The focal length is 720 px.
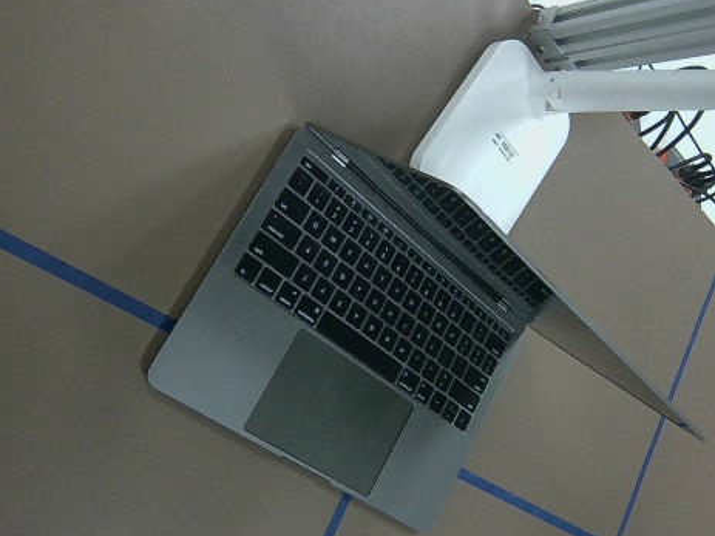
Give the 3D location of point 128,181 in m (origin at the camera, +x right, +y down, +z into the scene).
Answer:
(-0.146, -0.055, 0.455)

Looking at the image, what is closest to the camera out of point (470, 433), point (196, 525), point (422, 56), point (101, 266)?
point (101, 266)

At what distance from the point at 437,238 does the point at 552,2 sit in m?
0.394

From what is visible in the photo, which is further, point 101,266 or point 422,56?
point 422,56

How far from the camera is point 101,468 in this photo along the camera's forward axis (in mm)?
460

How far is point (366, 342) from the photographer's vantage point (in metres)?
0.569

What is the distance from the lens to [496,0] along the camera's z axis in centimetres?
62.7

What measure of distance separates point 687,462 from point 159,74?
76.8 cm

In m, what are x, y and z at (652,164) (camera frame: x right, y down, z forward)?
(0.320, -0.112, 0.784)

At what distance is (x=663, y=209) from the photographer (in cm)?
80.2

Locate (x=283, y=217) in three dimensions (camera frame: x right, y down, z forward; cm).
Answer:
(-5.3, -3.7, 51.6)

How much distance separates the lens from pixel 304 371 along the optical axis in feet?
1.763

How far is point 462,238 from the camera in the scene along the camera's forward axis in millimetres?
605

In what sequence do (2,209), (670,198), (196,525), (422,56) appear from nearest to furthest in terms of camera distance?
(2,209) < (196,525) < (422,56) < (670,198)

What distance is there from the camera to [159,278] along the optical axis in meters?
0.472

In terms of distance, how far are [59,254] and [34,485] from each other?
14.4cm

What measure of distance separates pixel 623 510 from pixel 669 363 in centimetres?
17.6

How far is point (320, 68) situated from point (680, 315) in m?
0.550

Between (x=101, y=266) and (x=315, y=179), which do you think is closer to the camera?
(x=101, y=266)

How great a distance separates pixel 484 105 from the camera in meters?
0.608

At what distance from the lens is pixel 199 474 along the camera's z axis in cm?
50.2

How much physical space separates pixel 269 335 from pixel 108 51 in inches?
8.57

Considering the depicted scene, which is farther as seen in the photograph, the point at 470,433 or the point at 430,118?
the point at 470,433
